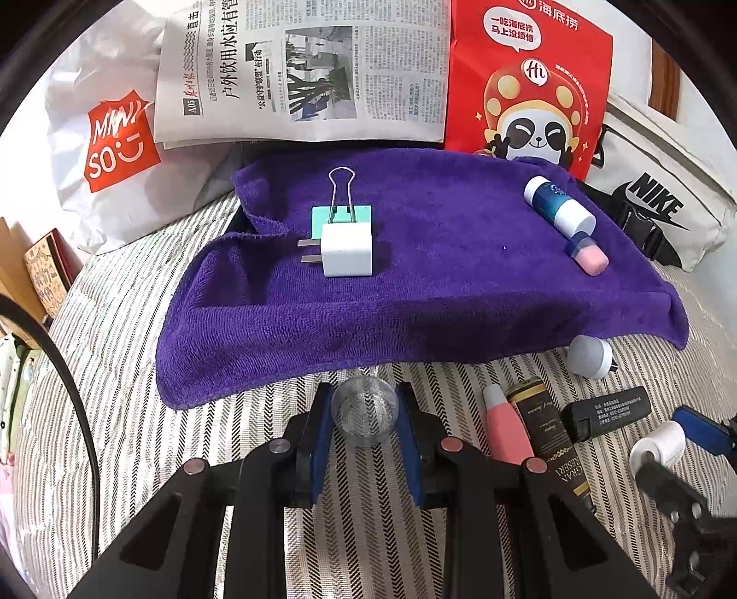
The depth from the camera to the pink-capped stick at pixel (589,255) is 168 mm.
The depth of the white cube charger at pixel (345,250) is 151 mm.
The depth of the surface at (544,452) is 95 mm.
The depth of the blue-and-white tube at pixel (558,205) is 196 mm.
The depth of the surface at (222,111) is 144 mm.
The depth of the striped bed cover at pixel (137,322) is 156 mm.
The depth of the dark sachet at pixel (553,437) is 99 mm.
